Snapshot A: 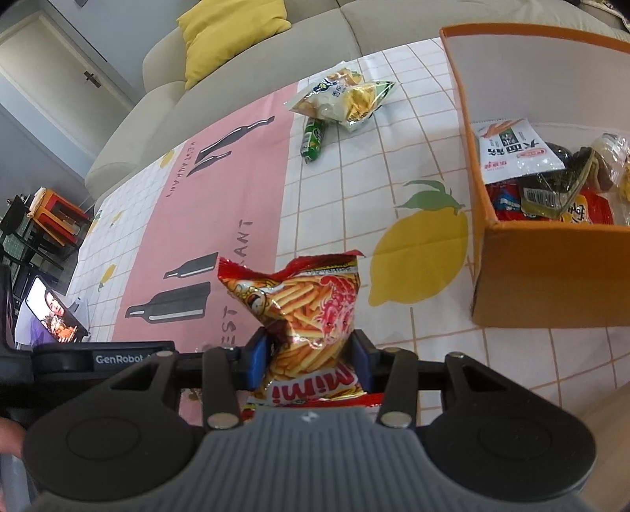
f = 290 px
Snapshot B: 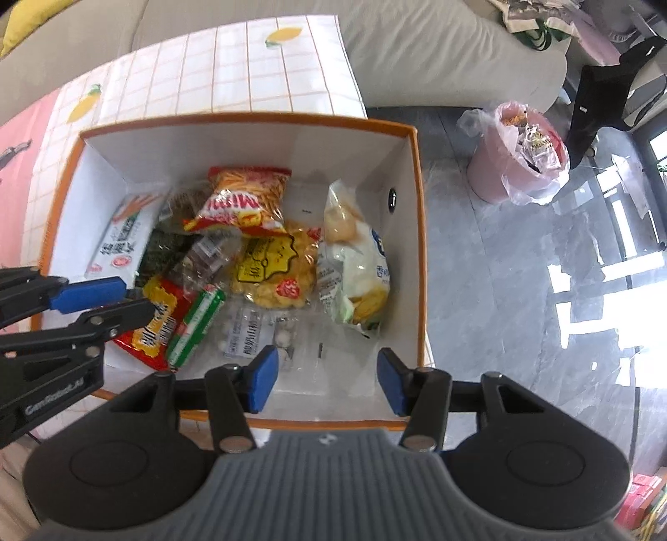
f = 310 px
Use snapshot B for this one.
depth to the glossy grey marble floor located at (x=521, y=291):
74.2 cm.
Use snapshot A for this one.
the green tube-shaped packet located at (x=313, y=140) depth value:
31.9 cm.
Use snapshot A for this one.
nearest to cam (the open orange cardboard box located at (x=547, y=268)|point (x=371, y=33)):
The open orange cardboard box located at (x=547, y=268).
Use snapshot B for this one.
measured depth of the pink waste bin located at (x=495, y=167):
59.1 cm.
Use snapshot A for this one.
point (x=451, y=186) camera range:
22.9 cm.
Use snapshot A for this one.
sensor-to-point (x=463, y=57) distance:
18.1 cm.
